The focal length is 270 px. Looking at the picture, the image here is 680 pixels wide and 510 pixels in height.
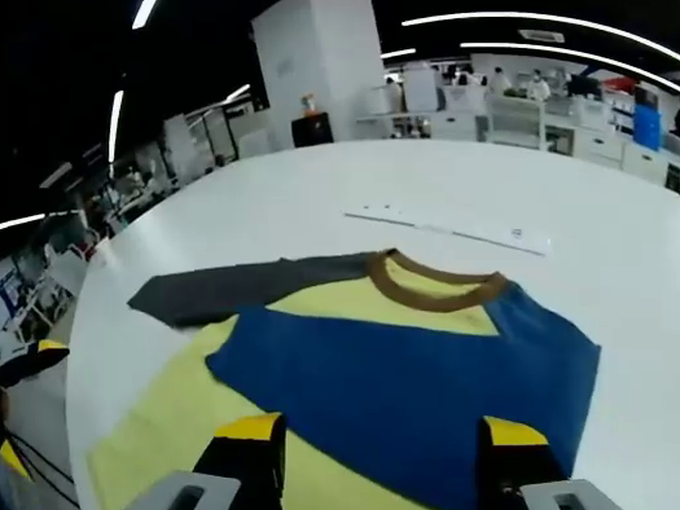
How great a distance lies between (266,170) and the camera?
100.5cm

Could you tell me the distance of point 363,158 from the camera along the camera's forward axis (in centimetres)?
76.9

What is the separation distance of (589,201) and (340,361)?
0.485m

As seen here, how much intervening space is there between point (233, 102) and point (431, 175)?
19.561ft

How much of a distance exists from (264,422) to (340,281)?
19.9 cm

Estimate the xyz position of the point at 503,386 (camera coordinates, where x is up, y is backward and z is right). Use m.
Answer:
(-0.082, -0.138, 0.103)

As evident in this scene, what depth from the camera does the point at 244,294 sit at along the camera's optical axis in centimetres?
30.2

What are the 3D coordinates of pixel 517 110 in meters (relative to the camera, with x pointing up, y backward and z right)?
(1.103, -1.475, 1.203)

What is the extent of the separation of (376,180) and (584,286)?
1.436 ft

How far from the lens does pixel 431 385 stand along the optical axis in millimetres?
156

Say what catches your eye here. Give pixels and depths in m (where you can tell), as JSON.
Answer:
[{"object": "blue sleeve", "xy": [425, 374], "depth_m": 0.164}, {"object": "grey sleeve", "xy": [244, 291], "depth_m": 0.308}, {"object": "counter", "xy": [645, 337]}, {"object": "collar", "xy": [437, 291], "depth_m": 0.232}, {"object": "thin pale strip", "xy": [451, 231], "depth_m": 0.322}]

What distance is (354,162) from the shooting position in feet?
2.450

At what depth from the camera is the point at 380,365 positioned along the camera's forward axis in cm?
18.1

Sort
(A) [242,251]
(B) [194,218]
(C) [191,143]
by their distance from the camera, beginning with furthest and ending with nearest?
(C) [191,143]
(B) [194,218]
(A) [242,251]

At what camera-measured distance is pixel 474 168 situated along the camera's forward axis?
1.699ft

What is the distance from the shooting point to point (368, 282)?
0.265m

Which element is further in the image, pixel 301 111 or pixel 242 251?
pixel 301 111

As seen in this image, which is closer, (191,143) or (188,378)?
(188,378)
